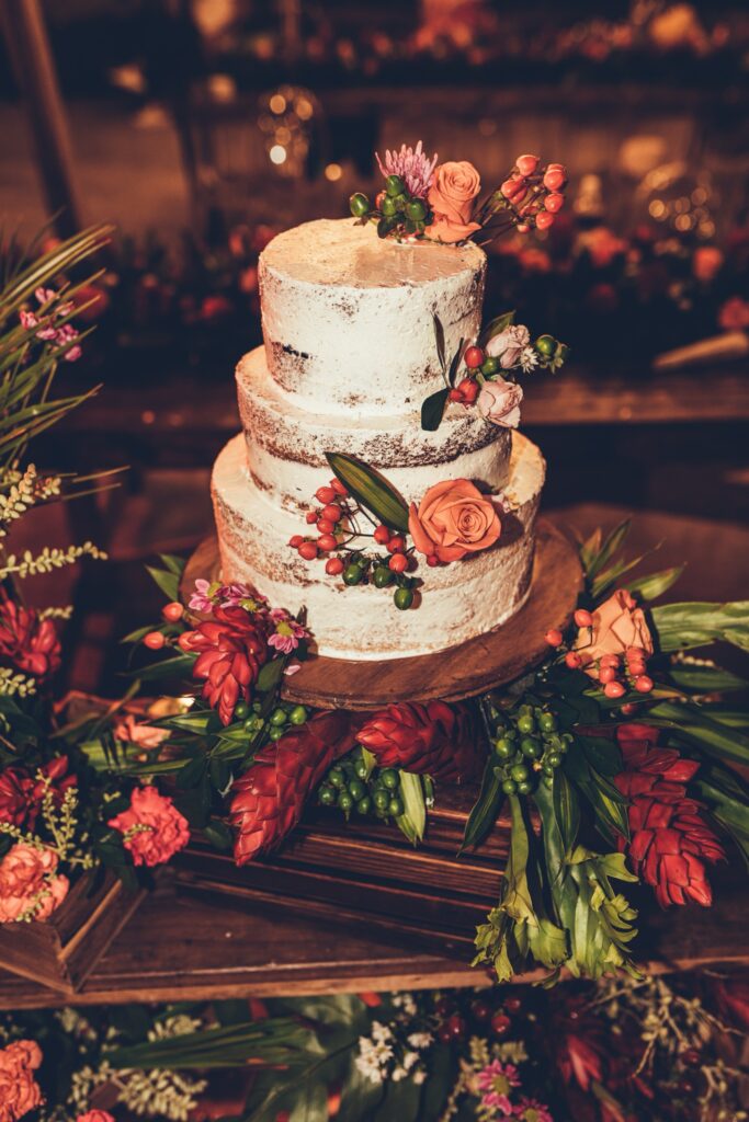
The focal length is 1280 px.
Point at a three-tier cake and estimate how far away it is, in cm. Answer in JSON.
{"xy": [374, 419], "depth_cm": 93.4}
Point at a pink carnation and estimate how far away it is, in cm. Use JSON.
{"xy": [151, 827], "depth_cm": 102.6}
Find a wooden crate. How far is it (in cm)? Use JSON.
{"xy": [370, 874], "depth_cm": 104.5}
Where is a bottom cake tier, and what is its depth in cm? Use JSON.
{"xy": [369, 605], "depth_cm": 97.7}
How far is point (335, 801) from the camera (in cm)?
100.5
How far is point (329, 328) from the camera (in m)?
0.910
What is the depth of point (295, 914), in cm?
109.6
